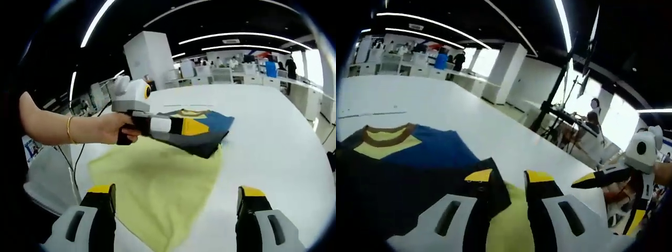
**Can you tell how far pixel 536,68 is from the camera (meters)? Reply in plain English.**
4.457 m from the camera.

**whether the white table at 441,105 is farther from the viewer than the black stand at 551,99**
No

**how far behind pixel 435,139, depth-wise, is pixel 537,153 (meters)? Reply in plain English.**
0.139 m.

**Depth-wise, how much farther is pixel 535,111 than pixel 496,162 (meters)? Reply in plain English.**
Depth difference is 1.711 m.

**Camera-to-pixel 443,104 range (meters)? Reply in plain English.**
Roughly 0.355 m.

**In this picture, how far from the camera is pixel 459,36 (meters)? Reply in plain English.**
Approximately 4.059 m.

